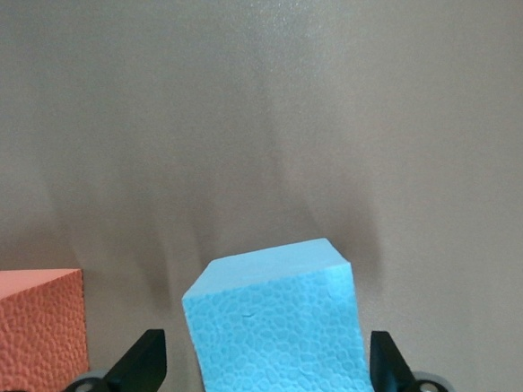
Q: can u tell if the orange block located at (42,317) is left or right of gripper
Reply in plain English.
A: Pretty sure it's left.
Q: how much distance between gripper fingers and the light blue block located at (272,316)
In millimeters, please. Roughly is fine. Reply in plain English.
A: Around 60 millimetres to the light blue block located at (272,316).
